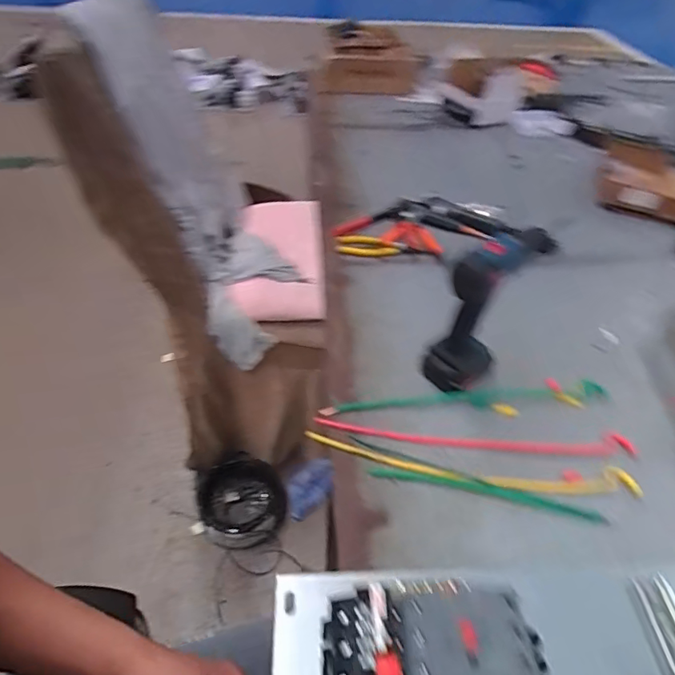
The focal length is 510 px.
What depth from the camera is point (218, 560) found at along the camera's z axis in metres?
1.127

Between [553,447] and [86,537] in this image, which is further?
[86,537]

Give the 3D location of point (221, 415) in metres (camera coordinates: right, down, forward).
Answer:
(-0.257, 0.171, 1.139)

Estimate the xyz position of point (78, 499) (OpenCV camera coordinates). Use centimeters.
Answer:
(-60.3, 37.6, 121.4)

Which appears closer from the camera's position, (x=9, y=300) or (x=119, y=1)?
(x=119, y=1)

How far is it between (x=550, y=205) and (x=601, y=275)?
268mm

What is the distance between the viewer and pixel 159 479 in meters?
1.244

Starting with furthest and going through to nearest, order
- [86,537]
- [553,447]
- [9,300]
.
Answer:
1. [9,300]
2. [86,537]
3. [553,447]

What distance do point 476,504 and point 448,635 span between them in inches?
8.19

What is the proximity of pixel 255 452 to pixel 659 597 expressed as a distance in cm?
87.5

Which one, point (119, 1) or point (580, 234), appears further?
point (580, 234)

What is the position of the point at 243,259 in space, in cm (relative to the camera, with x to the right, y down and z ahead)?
(-19.6, -16.6, 106.5)

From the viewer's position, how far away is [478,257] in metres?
0.556

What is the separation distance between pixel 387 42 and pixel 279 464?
122.3cm

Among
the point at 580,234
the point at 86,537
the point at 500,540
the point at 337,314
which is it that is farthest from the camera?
the point at 86,537

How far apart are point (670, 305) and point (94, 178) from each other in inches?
37.20

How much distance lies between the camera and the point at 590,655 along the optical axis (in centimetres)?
46.5

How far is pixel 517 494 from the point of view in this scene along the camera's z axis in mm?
585

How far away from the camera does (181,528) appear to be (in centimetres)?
117.9

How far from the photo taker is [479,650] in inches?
14.64

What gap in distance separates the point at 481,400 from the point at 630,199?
0.655 metres

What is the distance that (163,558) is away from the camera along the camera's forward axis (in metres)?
1.138

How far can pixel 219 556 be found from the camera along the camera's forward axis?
1.128 m
